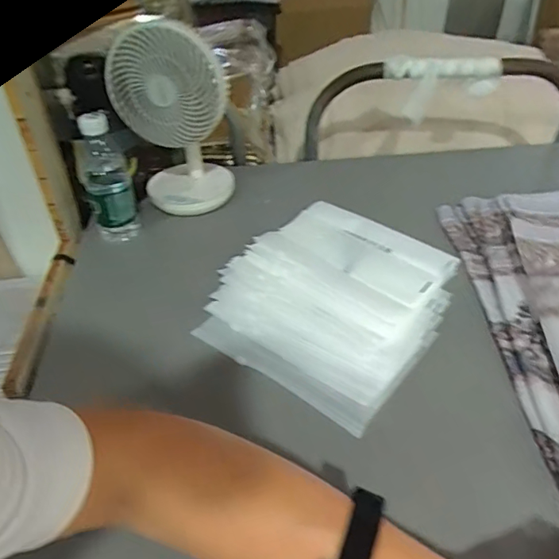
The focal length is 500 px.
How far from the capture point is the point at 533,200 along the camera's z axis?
2.295ft

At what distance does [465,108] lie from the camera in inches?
42.04

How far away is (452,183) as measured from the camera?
93.4cm

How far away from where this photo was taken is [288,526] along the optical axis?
0.957 ft

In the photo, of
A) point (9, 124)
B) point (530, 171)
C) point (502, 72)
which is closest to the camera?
point (9, 124)

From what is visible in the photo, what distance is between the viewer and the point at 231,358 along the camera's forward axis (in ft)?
1.779

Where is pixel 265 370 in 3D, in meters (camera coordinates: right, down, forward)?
(-0.015, 0.097, 0.533)

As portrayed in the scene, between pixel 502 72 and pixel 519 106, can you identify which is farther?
pixel 519 106

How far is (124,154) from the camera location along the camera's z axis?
70.6 cm

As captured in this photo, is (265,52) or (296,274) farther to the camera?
(265,52)

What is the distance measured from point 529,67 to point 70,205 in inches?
29.89

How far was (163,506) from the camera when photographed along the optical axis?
0.291 meters

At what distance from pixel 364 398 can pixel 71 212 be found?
508 millimetres

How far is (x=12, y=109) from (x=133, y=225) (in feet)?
0.688

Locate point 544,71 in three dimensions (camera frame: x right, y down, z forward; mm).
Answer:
(442, -348, 830)

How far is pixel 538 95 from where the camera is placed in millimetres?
1094

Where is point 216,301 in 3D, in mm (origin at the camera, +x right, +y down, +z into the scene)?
(-76, 26, 602)

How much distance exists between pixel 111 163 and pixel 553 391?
58.2 cm

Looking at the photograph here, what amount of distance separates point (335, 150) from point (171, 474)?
89.8 centimetres

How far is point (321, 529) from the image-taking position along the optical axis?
0.293m

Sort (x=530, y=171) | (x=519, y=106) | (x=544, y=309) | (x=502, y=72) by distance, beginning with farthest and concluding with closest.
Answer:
(x=519, y=106) → (x=530, y=171) → (x=502, y=72) → (x=544, y=309)

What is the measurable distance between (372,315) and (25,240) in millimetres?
536
